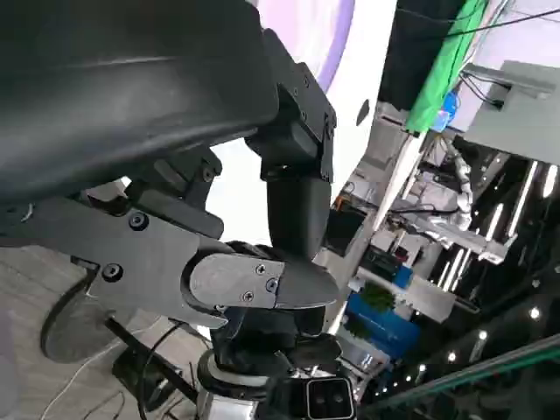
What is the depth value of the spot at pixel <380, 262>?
~513.5 cm.
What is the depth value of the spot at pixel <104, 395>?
~149.6 cm.
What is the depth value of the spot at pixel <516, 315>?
~368.6 cm.
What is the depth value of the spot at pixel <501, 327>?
~385.1 cm.
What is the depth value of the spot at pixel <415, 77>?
~94.1 cm.
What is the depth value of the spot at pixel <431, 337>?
~484.8 cm.
